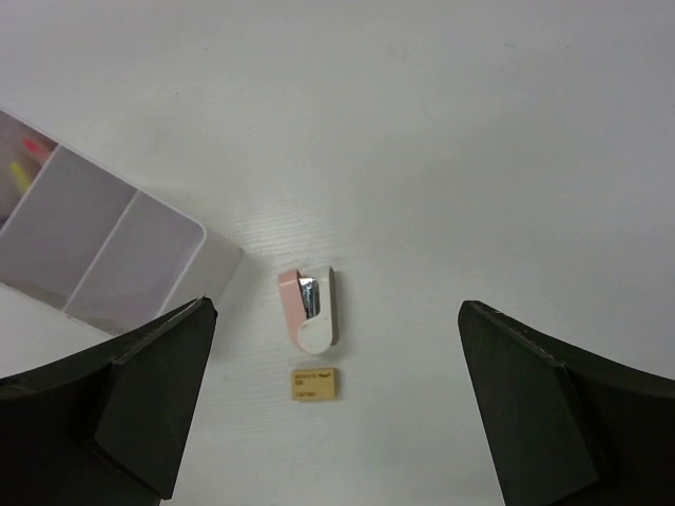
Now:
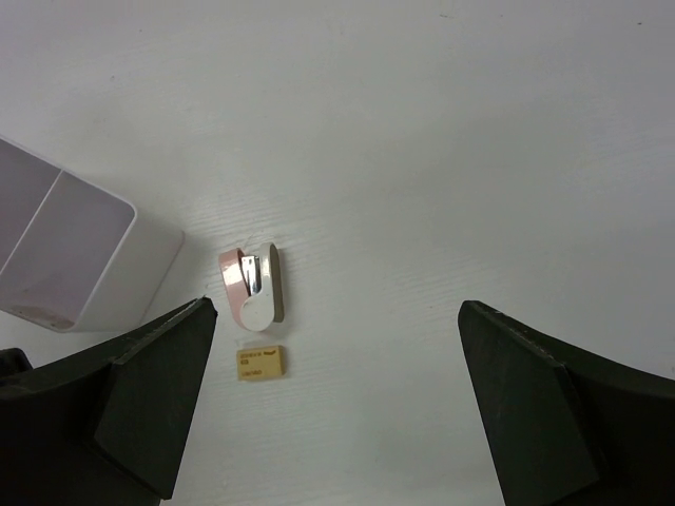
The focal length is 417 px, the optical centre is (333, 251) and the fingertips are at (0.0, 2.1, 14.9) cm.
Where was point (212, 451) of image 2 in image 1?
[263, 468]
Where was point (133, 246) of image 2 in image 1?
[201, 265]
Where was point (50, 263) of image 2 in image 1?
[122, 277]
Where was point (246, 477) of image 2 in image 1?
[294, 495]
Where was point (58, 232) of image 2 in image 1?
[132, 249]
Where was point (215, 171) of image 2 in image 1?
[275, 190]
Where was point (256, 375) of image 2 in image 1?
[310, 396]
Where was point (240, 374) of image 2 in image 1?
[294, 394]
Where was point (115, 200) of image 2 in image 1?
[186, 221]
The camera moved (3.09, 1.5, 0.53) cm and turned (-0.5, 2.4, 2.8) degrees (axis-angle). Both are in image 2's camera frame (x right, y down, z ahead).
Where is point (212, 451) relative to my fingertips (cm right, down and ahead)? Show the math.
In image 1: (263, 468)
Lens distortion: small
Without the rotation = (263, 468) rotated by (0.5, -2.4, -2.8) degrees = (256, 469)
Shift in x = 256 - 212 = 44 px
Pixels from centre = 256 - 333 = -77 px
Depth = (focal length * move right - pixels from centre * move ahead) / shift = (417 * 3.09 - (-77) * 0.53) / 44 = (1288.53 - (-40.81)) / 44 = 1329.34 / 44 = 30.2 cm
Right of the camera ~ -8.9 cm
Down from the camera ~ 14.7 cm
From the fingertips = (right, down, depth) - fingertips = (-8.9, 14.7, 30.2) - (0.0, 2.1, 14.9) = (-8.9, 12.6, 15.3) cm
Between the fingers? no
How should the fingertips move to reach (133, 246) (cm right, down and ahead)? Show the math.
In image 1: (201, 265)
Lens distortion: small
Without the rotation = (201, 265) rotated by (0.5, -2.4, -2.8) degrees = (182, 268)
Shift in x = 182 - 133 = 49 px
Pixels from centre = 182 - 333 = -151 px
Depth = (focal length * move right - pixels from centre * move ahead) / shift = (417 * 3.09 - (-151) * 0.53) / 49 = (1288.53 - (-80.03)) / 49 = 1368.56 / 49 = 27.9 cm
Right of the camera ~ -13.6 cm
Down from the camera ~ -0.4 cm
From the fingertips = (right, down, depth) - fingertips = (-13.6, -0.4, 27.9) - (0.0, 2.1, 14.9) = (-13.6, -2.5, 13.0) cm
Between the fingers? no
